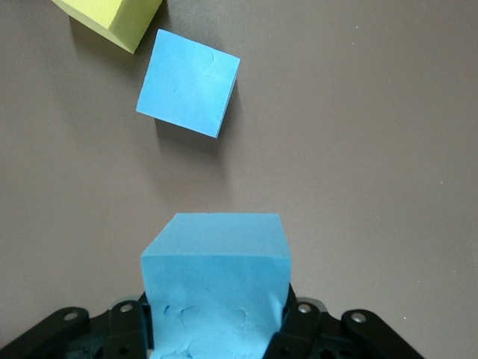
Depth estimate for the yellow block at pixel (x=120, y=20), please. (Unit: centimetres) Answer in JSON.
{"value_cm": 20.5}
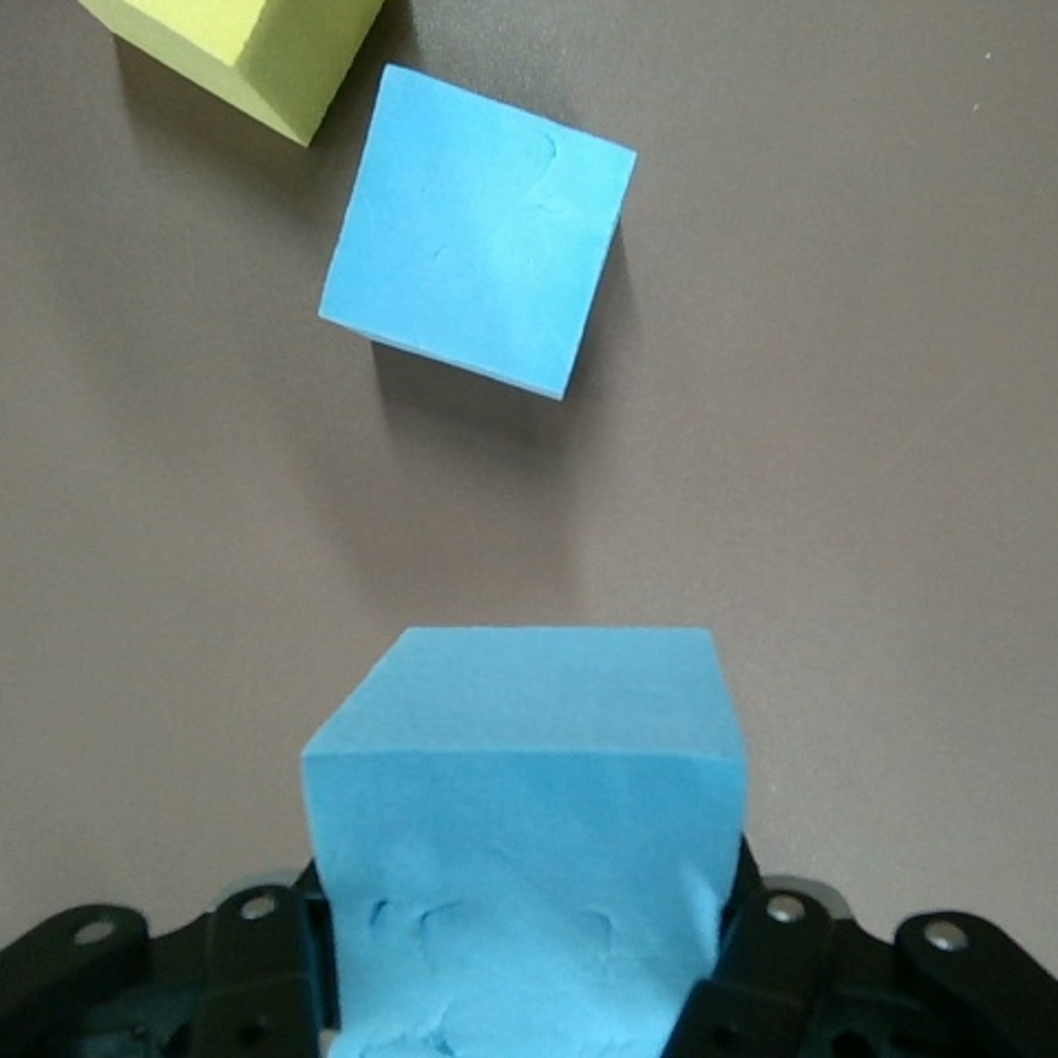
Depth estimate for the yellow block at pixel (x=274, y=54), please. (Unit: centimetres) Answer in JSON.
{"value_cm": 20.3}
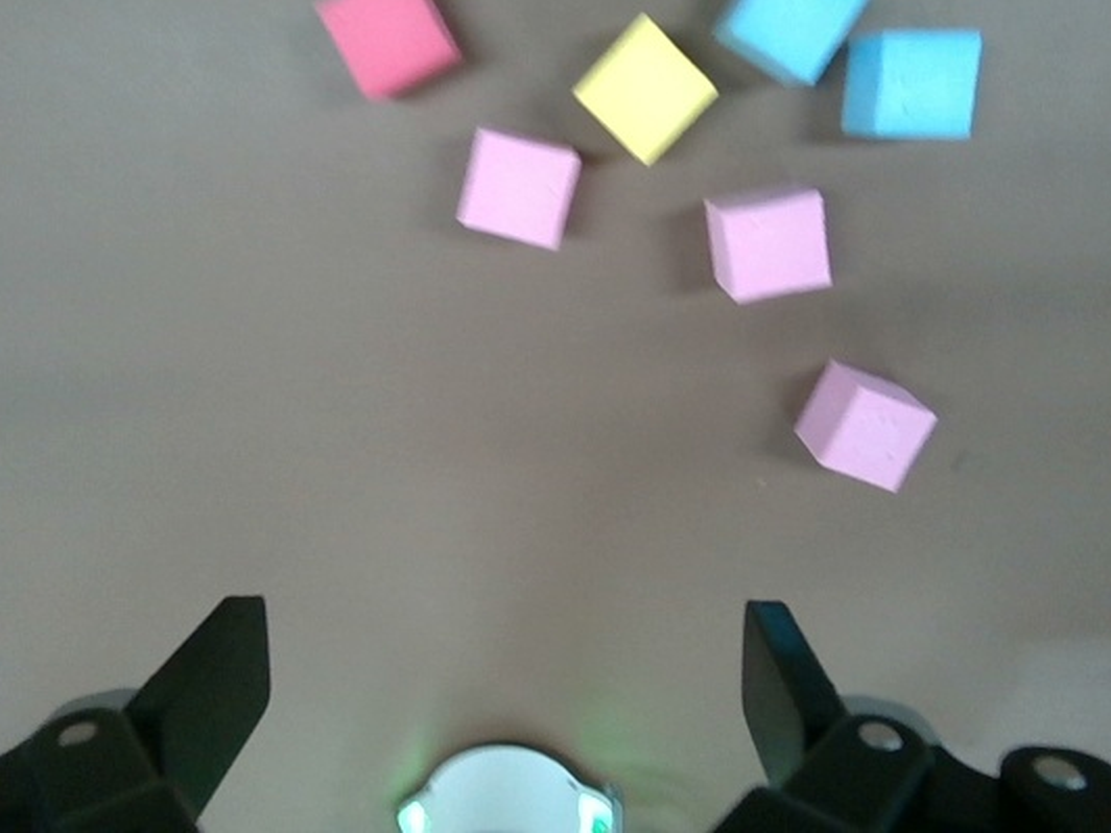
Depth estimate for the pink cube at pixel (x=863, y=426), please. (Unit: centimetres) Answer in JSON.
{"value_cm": 55.7}
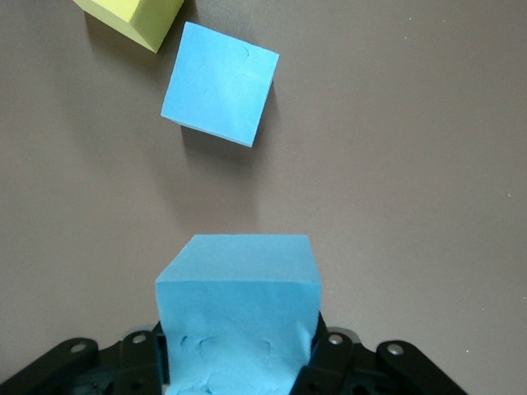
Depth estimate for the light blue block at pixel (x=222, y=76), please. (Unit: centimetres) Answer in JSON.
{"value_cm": 19.9}
